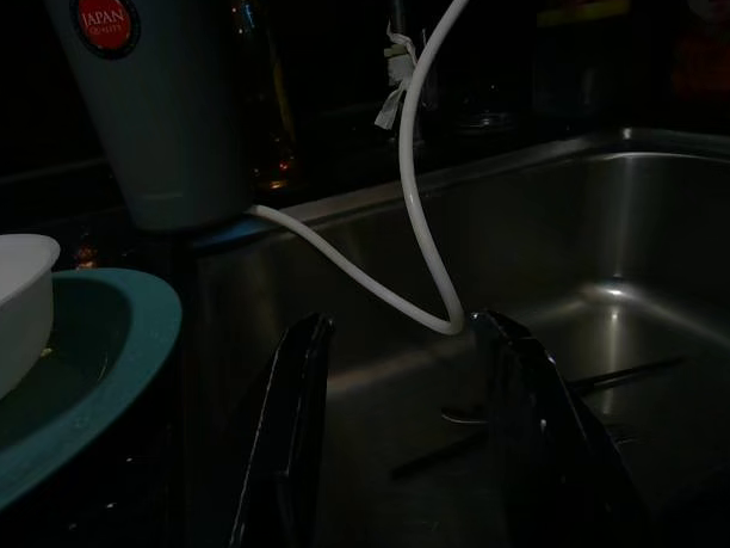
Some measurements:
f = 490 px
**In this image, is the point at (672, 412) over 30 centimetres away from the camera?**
Yes.

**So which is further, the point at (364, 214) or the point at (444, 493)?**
The point at (364, 214).

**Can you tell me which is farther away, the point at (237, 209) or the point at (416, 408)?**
The point at (416, 408).

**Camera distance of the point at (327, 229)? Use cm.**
46.8 centimetres.

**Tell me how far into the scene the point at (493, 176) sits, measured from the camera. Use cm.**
51.6 centimetres.

